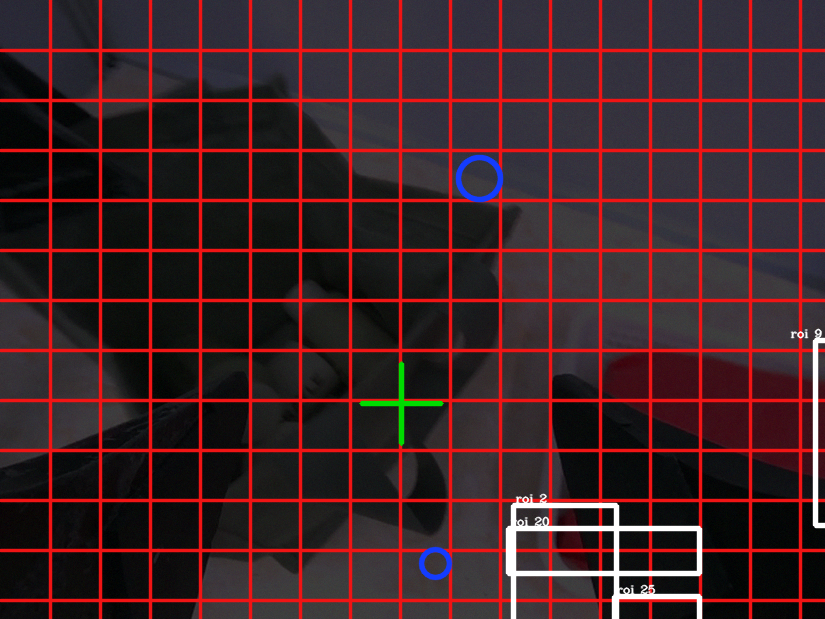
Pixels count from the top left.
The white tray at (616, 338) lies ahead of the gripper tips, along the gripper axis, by 23.1 cm.
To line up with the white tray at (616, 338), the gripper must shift right.
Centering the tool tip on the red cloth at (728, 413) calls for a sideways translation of 29.6 cm to the right.
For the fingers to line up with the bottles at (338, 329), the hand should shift 7.1 cm to the left.
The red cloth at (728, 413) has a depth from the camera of 46.0 cm.
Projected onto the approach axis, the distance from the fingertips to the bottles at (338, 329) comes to 23.8 cm.
